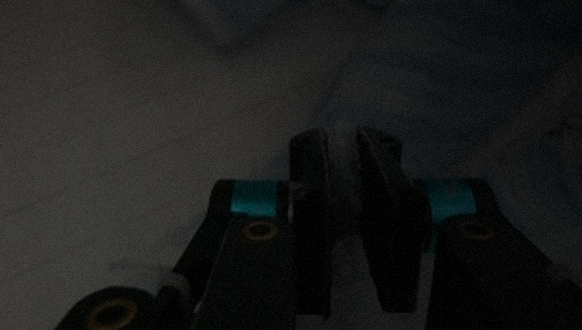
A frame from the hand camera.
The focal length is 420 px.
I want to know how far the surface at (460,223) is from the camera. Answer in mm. 70
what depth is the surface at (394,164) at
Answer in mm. 87
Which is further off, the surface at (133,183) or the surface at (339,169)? surface at (133,183)
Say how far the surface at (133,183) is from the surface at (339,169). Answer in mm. 100
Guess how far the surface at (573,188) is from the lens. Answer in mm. 129
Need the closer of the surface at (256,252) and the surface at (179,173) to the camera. surface at (256,252)
